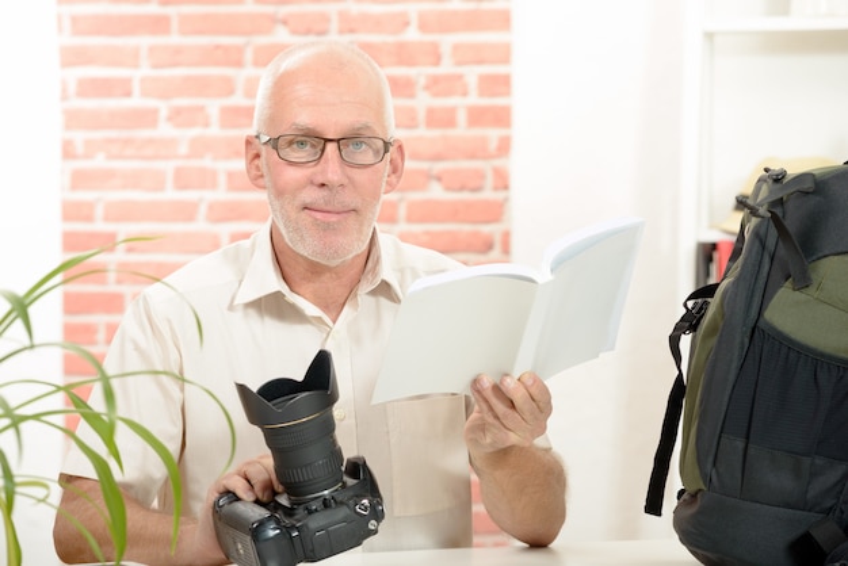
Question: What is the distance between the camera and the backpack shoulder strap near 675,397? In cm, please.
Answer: around 166.1 cm

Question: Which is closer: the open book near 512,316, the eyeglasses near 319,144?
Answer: the open book

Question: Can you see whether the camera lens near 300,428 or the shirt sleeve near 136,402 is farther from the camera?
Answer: the shirt sleeve

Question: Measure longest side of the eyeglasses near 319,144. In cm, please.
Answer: around 14.9 cm

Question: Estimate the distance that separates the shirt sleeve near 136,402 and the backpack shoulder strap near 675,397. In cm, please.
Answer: around 61.1 cm

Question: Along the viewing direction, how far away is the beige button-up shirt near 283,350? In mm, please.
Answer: around 1939 mm

